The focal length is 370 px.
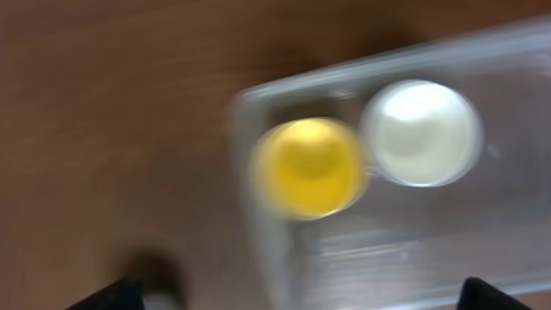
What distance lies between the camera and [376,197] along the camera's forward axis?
1.182ft

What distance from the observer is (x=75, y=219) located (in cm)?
40.2

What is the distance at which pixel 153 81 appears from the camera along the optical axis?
1.240 ft

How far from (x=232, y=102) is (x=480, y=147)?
0.248 metres

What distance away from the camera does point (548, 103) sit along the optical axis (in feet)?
1.092

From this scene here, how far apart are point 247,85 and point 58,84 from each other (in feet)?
0.651

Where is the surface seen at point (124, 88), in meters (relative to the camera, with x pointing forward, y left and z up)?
(0.383, 0.154, 0.068)

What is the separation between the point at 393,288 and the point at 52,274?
1.225 ft

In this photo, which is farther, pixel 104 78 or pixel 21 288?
pixel 21 288

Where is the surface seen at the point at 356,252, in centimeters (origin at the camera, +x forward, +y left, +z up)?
(36.8, -8.4, -10.0)

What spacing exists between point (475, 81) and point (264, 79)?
0.666 feet

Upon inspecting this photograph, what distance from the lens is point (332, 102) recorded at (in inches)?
14.07

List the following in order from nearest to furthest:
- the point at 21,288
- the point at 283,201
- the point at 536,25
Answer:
1. the point at 283,201
2. the point at 536,25
3. the point at 21,288

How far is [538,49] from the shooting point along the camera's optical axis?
1.082 feet

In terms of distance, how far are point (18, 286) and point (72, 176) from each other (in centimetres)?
14.7

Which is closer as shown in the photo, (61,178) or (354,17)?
(354,17)

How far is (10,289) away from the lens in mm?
420

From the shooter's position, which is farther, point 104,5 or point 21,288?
point 21,288

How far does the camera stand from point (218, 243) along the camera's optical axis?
0.385 metres

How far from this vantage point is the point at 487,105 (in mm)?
340

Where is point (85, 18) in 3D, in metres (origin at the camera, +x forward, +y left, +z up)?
(0.381, 0.191, 0.137)

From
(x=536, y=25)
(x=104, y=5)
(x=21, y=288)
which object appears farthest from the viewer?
(x=21, y=288)

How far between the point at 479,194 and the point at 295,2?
0.260m
